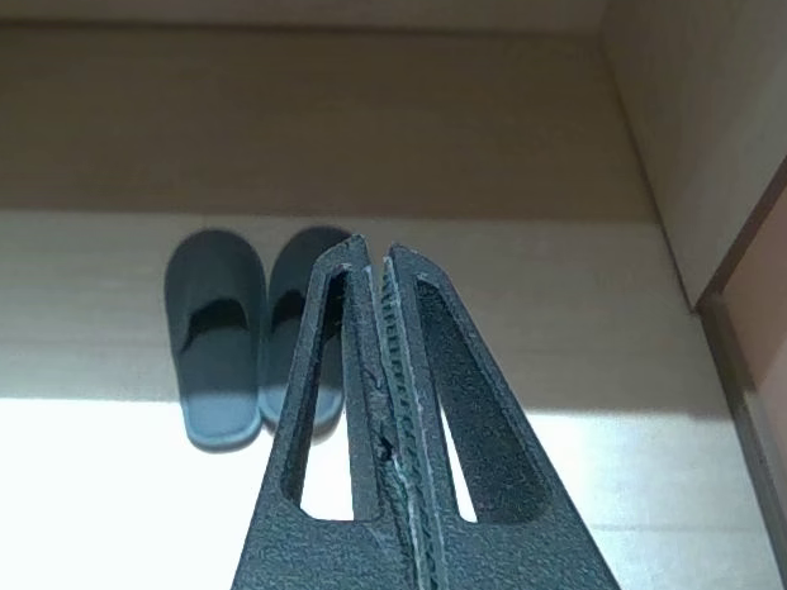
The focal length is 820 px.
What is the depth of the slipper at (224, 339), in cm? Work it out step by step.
True span ≈ 9.1 cm
Opposite edges: (171, 339), (257, 339)
Span in the image = 257 − 171 = 86 px
Distance from the camera = focal length × true span / span in the image = 820 × 9.1 / 86 = 86.8 cm
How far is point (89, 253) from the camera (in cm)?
95.4
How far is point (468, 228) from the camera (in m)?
0.987
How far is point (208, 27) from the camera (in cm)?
122.3
